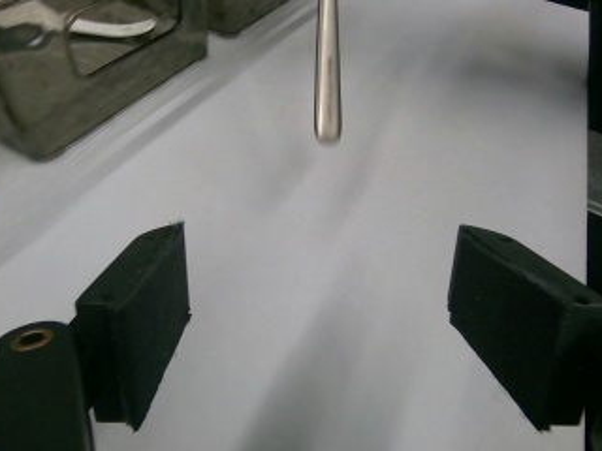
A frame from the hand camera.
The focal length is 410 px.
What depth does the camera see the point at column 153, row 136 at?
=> 230 mm, roughly.
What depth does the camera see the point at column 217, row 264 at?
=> 181 mm, roughly.
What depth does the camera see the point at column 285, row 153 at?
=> 235 mm, roughly.
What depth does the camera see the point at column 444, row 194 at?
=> 230 mm, roughly.
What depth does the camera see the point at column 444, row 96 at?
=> 299 mm, roughly.
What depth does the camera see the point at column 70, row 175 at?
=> 202 mm, roughly.
